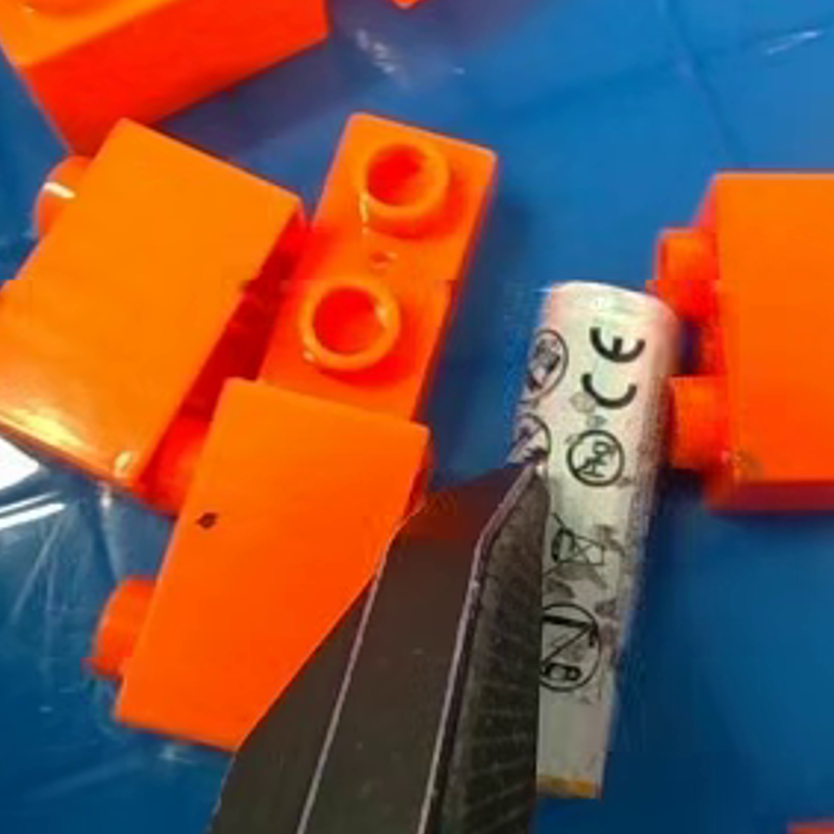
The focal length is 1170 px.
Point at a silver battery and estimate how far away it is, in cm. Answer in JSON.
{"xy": [584, 526], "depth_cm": 10.9}
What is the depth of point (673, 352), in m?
0.117
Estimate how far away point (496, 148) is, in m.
0.130
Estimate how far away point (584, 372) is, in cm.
11.3
